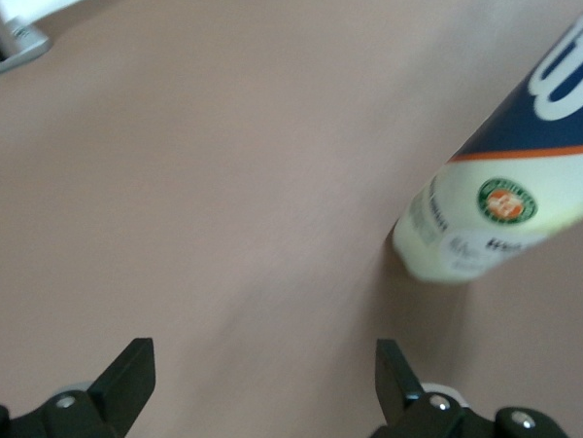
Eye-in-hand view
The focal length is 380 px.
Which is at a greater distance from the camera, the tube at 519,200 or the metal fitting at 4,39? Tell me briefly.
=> The metal fitting.
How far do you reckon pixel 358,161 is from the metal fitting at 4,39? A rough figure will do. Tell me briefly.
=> Straight line: 32 centimetres.
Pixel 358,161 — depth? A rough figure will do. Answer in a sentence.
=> I'd estimate 34 centimetres.
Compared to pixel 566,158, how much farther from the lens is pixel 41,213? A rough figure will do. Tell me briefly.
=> About 11 centimetres further away.
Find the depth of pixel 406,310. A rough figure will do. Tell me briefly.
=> About 28 centimetres from the camera.
